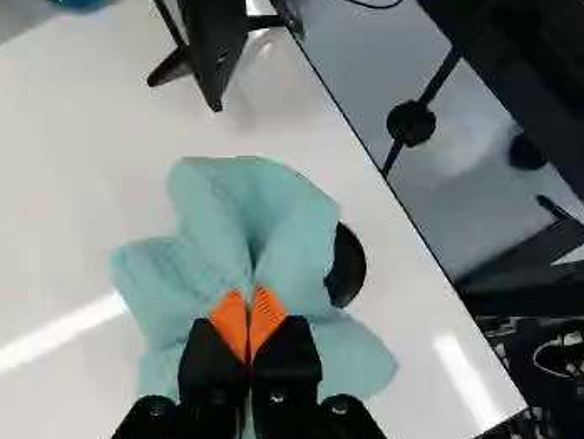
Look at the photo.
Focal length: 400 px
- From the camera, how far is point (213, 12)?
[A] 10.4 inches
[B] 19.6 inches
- A
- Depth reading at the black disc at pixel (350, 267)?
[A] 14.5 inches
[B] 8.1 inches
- A
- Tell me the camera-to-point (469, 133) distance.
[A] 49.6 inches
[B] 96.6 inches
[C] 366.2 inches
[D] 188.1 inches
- A
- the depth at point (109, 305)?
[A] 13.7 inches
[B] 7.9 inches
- A
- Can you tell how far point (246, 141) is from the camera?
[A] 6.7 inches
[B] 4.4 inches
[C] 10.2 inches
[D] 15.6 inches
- D
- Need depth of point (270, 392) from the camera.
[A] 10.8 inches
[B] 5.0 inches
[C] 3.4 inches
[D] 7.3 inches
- B
